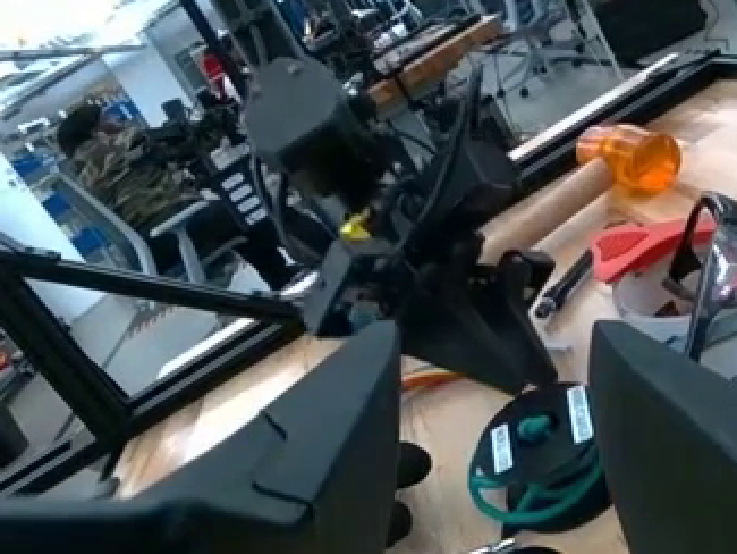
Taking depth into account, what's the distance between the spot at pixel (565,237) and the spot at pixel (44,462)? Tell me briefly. Roughly 615 mm.
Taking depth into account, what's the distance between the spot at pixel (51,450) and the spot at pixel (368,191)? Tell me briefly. Roughly 593 mm.
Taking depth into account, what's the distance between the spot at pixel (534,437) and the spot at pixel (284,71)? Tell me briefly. Roughly 253 mm.
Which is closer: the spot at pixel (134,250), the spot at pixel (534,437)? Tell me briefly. The closer one is the spot at pixel (534,437).
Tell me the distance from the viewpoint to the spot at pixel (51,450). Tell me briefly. I'd say 856 mm.
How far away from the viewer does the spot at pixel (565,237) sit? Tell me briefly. About 603 mm.
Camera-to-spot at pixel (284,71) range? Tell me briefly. Around 440 mm.
